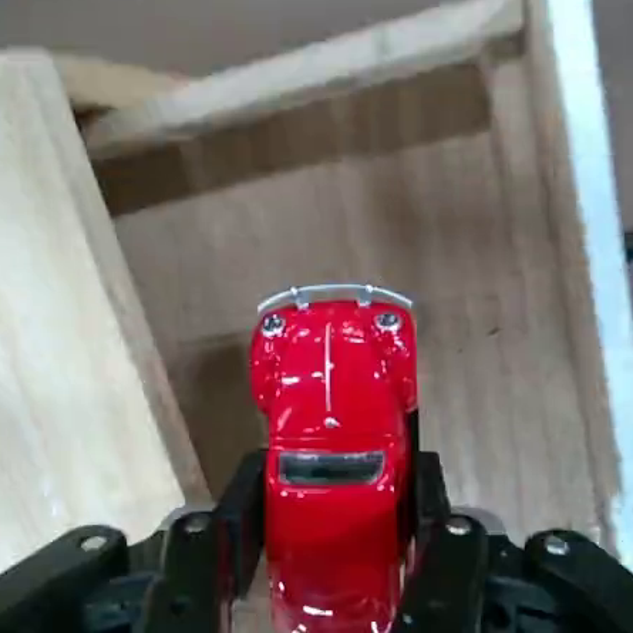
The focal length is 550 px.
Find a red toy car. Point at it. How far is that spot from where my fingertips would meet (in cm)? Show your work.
Where the fingertips would meet: at (344, 478), depth ≈ 15.6 cm
Red toy car: at (332, 359), depth ≈ 13.6 cm
Ahead = object depth - fingertip depth = 13.6 - 15.6 = -2.0 cm
Right of the fingertips ≈ -0.2 cm
Down from the fingertips ≈ -3.6 cm
Total distance = sqrt(ahead^2 + right^2 + down^2) = sqrt((-2.0)^2 + (-0.2)^2 + (-3.6)^2) = 4.1 cm
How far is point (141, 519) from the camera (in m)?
0.16
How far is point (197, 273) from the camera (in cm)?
22.9
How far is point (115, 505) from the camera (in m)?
0.16
